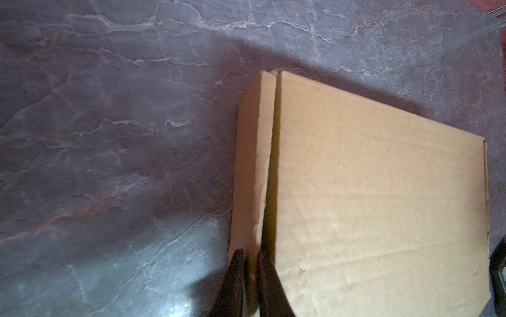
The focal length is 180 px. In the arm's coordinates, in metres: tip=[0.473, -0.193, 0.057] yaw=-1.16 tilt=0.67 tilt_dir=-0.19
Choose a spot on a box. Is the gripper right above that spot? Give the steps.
Box: at (373, 232)
Spot straight below the gripper: (231, 236)
Error right in the picture ≈ 0.094 m
Error up in the picture ≈ 0.001 m
Picture right, in the arm's axes = (cos(yaw), sin(yaw)) = (cos(-1.16), sin(-1.16)) = (0.399, -0.917)
Picture up, in the arm's axes = (-sin(yaw), cos(yaw)) = (0.917, 0.399)
Move = error right × picture right + error up × picture up = 0.094 × (0.399, -0.917) + 0.001 × (0.917, 0.399) = (0.038, -0.086) m
New position = tip + move = (0.473, -0.193) + (0.038, -0.086) = (0.511, -0.279) m
Length of the move = √(0.038² + (-0.086)²) = 0.094 m
Lined up (within 0.02 m)? 0.094 ≥ 0.02, so no
